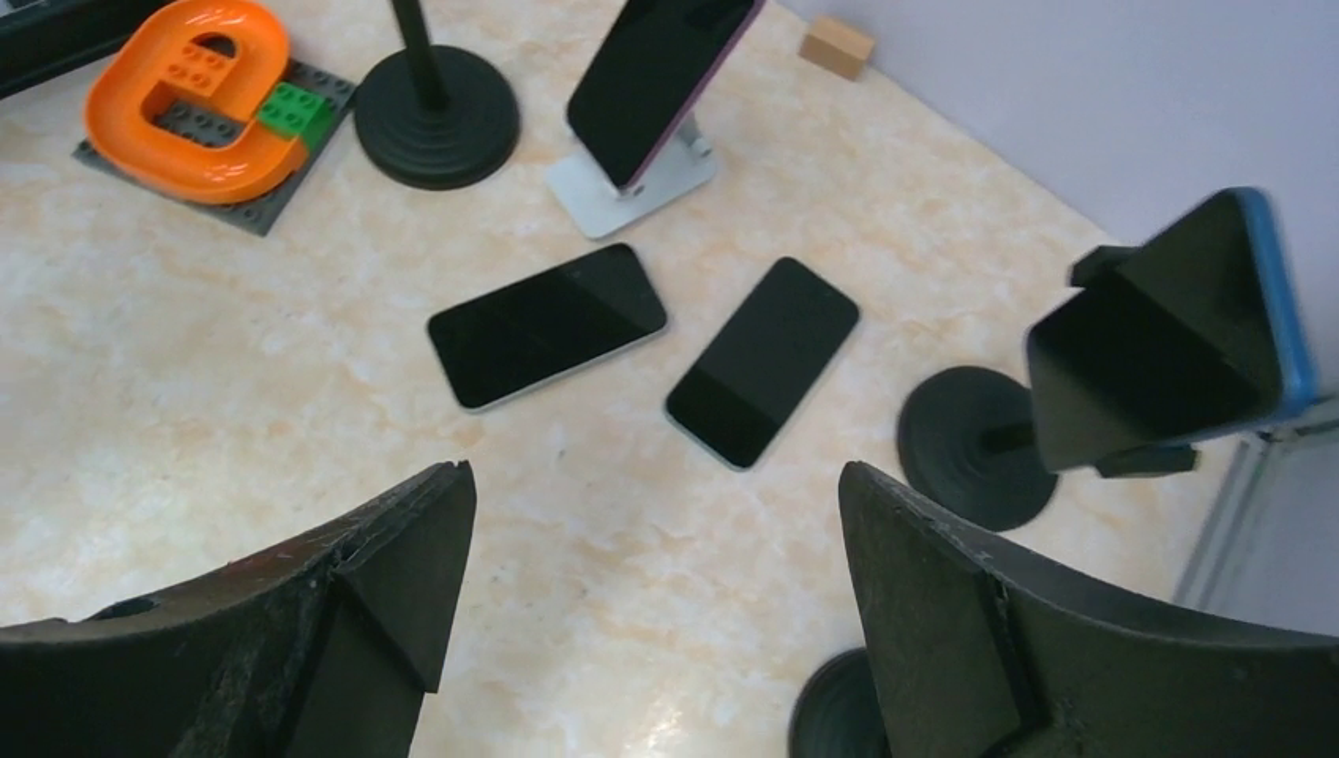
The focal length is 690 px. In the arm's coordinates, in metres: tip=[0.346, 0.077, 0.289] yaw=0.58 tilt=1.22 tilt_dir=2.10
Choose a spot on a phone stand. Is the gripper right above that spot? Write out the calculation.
Phone stand: at (607, 209)
Where the gripper would land: (590, 575)
Offset right in the picture: about -0.001 m
Offset up in the picture: about 0.242 m
Picture right, in the arm's axes = (cos(yaw), sin(yaw)) = (cos(0.58), sin(0.58)) = (0.836, 0.548)
Picture up, in the arm's axes = (-sin(yaw), cos(yaw)) = (-0.548, 0.836)
Move = offset right * picture right + offset up * picture up = -0.001 * (0.836, 0.548) + 0.242 * (-0.548, 0.836) = (-0.133, 0.202) m
Goal = tip + move = (0.346, 0.077) + (-0.133, 0.202) = (0.213, 0.279) m
Distance to move = sqrt((-0.133)^2 + 0.202^2) = 0.242 m
Lined up (within 0.02 m)? 0.242 >= 0.02, so no
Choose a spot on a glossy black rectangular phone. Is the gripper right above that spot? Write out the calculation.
Glossy black rectangular phone: at (671, 38)
Where the gripper would land: (590, 575)
Offset right in the picture: about 0.025 m
Offset up in the picture: about 0.278 m
Picture right, in the arm's axes = (cos(yaw), sin(yaw)) = (cos(0.58), sin(0.58)) = (0.836, 0.548)
Picture up, in the arm's axes = (-sin(yaw), cos(yaw)) = (-0.548, 0.836)
Move = offset right * picture right + offset up * picture up = 0.025 * (0.836, 0.548) + 0.278 * (-0.548, 0.836) = (-0.131, 0.246) m
Goal = tip + move = (0.346, 0.077) + (-0.131, 0.246) = (0.215, 0.323) m
Distance to move = sqrt((-0.131)^2 + 0.246^2) = 0.279 m
Lined up (within 0.02 m)? 0.279 >= 0.02, so no
